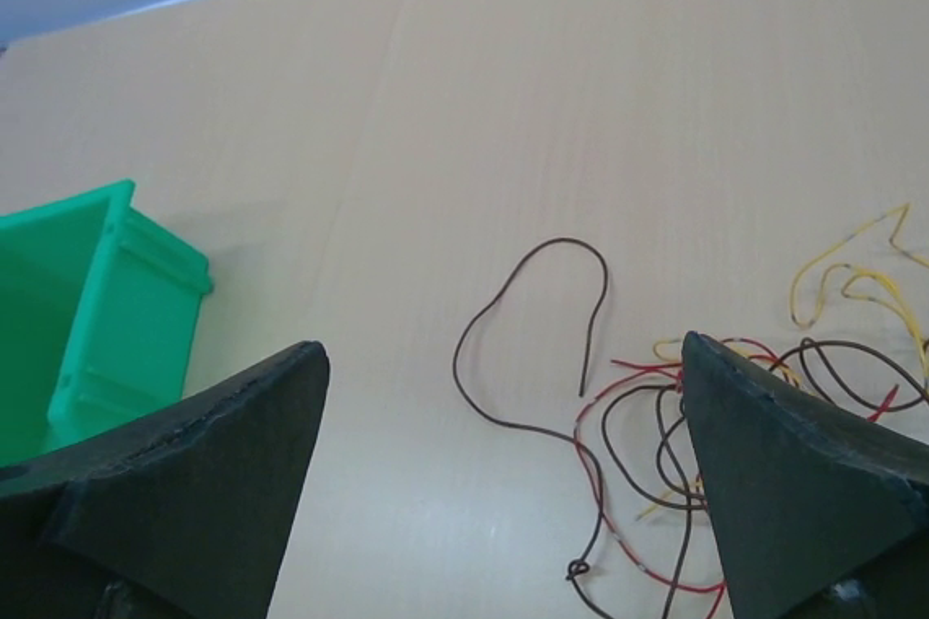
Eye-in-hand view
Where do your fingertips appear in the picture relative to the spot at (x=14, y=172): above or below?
below
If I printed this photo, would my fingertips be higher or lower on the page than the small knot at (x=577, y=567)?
higher
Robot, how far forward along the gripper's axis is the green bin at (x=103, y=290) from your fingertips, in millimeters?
125 mm
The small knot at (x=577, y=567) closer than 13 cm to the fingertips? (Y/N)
N
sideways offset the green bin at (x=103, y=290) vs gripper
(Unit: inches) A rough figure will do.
8 in to the left
